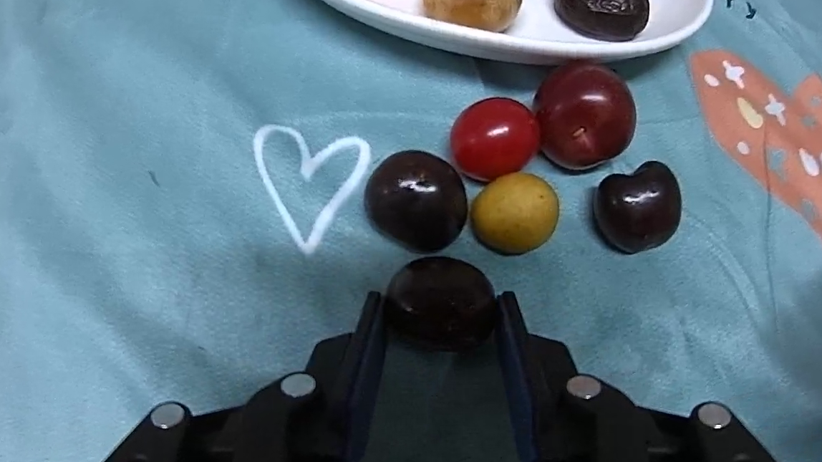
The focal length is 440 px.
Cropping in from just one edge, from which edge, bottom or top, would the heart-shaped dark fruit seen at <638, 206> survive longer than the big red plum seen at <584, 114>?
top
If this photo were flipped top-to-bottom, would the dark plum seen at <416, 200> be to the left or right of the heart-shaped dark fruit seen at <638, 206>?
left
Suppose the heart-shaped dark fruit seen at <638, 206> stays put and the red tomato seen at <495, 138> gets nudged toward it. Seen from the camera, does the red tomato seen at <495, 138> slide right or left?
right
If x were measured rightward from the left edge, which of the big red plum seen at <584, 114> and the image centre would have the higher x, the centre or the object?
the object
